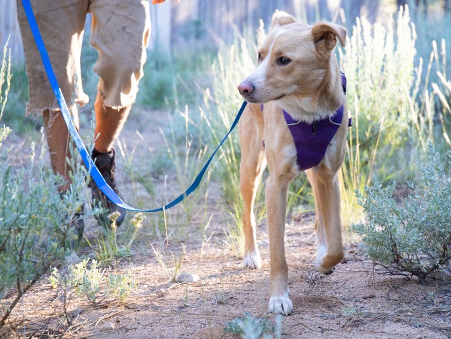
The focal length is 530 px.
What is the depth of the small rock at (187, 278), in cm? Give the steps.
Edges: (175, 278), (199, 278)
True size ~ 15.0 cm
Size in the image = 199 - 175 = 24 px
Distance = focal length * true size / size in the image = 530 * 15.0 / 24 = 331.2 cm
